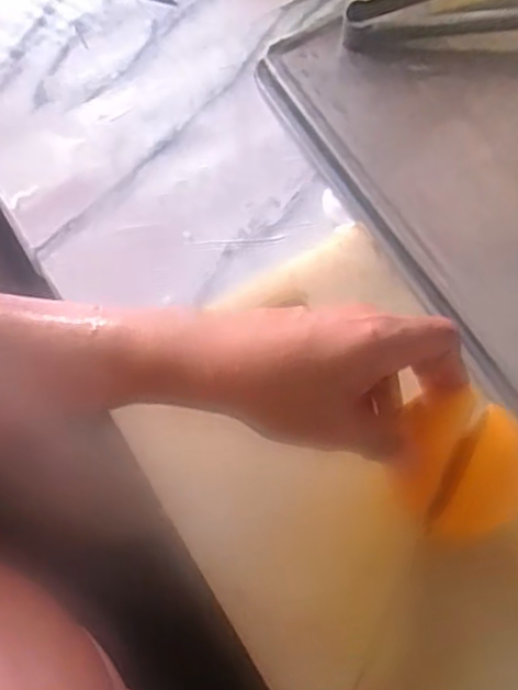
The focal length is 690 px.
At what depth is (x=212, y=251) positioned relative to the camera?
0.47 m

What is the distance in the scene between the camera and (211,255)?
0.47 m

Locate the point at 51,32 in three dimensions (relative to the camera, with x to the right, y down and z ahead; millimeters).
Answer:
(-148, -215, 555)

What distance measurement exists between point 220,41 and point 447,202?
0.681 feet

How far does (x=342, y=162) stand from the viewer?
47.9 centimetres

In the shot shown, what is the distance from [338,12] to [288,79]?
7.1cm

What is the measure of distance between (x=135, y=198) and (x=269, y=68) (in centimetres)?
13.4

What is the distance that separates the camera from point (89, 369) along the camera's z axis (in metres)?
0.31

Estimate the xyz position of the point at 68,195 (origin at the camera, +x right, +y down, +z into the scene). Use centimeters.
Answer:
(-12.5, -9.2, 48.9)

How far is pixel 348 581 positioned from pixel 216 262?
222 millimetres

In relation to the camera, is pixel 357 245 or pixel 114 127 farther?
pixel 114 127

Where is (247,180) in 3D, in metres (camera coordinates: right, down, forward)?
(-0.006, -0.103, 0.492)

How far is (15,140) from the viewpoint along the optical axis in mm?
509

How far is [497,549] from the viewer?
13.45 inches

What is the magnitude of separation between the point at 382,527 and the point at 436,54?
0.35 metres

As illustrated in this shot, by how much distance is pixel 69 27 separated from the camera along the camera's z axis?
557 millimetres

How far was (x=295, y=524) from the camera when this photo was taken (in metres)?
0.38

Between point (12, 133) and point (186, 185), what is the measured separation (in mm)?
126

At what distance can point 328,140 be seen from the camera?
0.49 m

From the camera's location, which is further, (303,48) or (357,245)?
(303,48)
